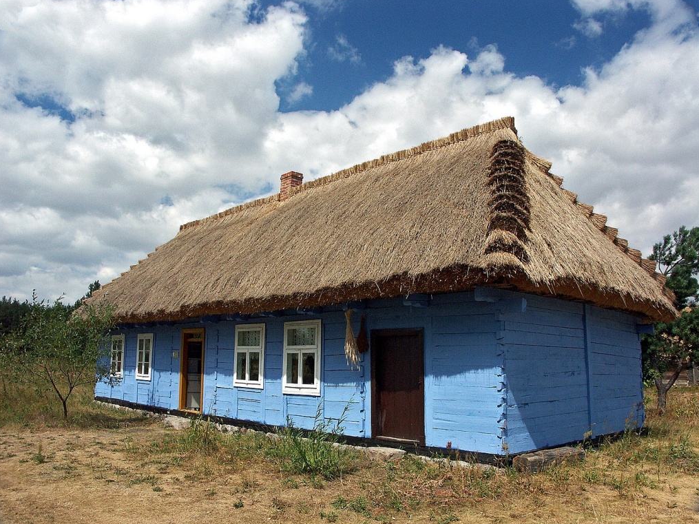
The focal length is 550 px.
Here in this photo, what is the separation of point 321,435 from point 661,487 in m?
4.15

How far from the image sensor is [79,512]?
5327 mm

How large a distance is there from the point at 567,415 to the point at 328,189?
7.06m

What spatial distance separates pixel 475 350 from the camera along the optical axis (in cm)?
734

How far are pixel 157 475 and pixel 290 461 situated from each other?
1.68 m

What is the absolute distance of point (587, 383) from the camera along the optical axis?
896cm

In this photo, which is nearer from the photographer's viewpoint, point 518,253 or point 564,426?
point 518,253

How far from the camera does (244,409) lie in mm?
10644

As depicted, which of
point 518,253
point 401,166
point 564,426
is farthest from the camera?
point 401,166

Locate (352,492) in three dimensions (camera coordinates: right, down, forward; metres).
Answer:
(0.04, 2.55, 6.12)

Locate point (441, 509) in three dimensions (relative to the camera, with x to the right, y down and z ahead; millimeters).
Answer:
(923, 2492, 5575)

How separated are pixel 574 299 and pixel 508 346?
79.9 inches

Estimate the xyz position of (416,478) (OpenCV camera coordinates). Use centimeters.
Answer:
(80, 257, 658)

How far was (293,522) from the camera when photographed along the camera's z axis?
510 centimetres

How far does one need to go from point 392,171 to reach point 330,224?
1.85 metres

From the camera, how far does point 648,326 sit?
11146mm

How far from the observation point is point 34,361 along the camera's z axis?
11.9 m

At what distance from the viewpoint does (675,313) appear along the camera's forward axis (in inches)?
407

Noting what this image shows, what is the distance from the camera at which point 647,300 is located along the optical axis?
9232 mm

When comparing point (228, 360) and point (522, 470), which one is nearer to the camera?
point (522, 470)

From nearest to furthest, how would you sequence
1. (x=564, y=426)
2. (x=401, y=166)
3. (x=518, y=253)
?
(x=518, y=253) < (x=564, y=426) < (x=401, y=166)

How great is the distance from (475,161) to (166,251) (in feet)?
35.0

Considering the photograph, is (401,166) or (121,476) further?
(401,166)
